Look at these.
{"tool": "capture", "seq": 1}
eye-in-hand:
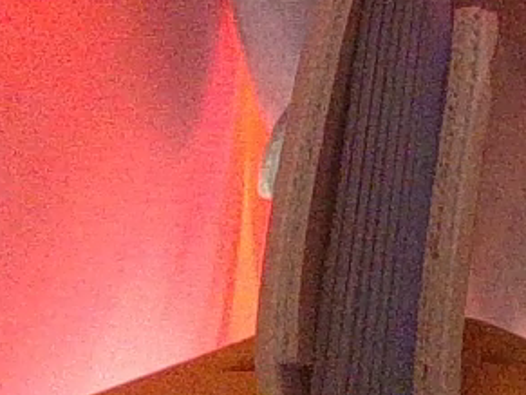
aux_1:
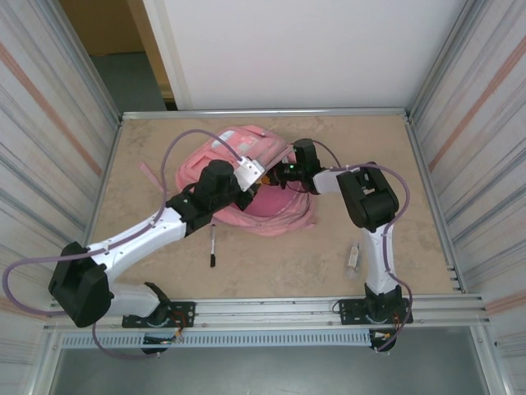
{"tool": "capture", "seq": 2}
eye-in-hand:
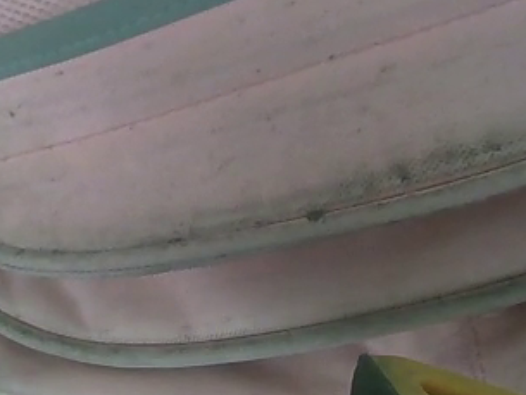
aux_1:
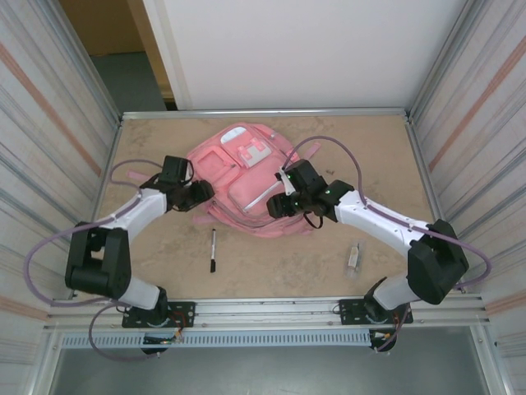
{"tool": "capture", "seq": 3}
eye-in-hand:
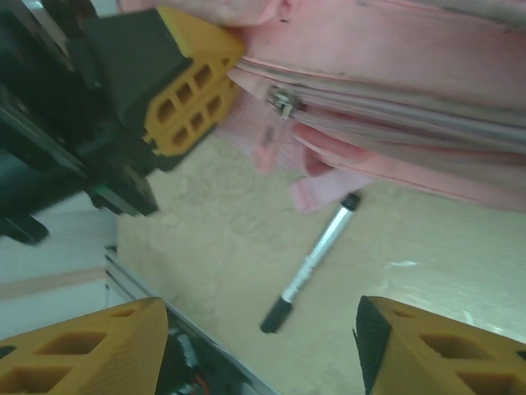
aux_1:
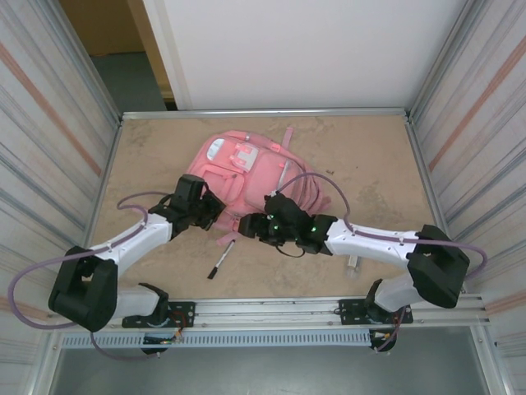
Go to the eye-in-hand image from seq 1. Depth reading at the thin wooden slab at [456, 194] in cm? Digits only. 6.6
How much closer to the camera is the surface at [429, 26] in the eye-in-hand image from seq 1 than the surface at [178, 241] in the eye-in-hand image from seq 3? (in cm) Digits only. 32.2
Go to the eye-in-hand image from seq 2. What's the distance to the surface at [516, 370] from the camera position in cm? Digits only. 15.1
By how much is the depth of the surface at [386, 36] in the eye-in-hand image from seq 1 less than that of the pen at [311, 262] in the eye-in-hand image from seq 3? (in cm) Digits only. 17.0
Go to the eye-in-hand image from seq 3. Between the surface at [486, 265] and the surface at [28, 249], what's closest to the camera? surface at [486, 265]
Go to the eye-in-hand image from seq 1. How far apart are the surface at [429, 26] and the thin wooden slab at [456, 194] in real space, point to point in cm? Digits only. 1.7
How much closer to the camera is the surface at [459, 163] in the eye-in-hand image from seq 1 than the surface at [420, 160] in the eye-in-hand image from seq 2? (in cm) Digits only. 6.9
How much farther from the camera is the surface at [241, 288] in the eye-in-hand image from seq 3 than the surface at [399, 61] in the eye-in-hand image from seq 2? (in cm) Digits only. 16.7
